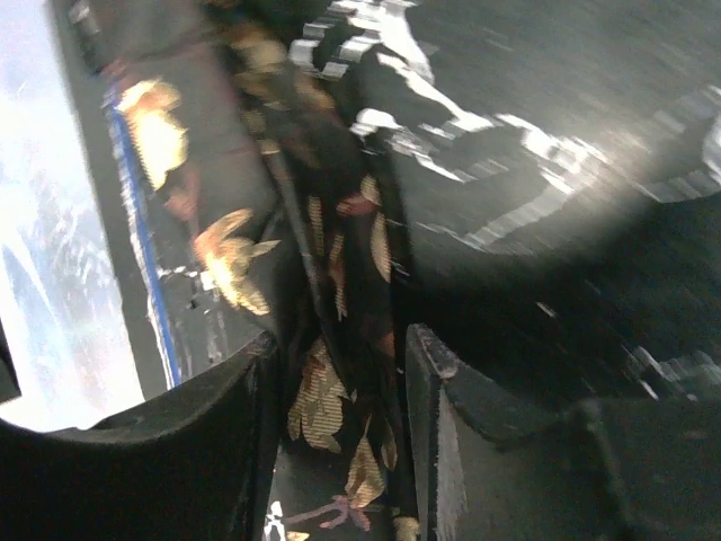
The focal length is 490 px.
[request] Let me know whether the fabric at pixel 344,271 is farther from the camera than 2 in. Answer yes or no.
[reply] yes
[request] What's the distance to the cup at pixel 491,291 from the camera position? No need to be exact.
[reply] not in this picture
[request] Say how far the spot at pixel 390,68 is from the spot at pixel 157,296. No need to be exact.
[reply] about 8 in
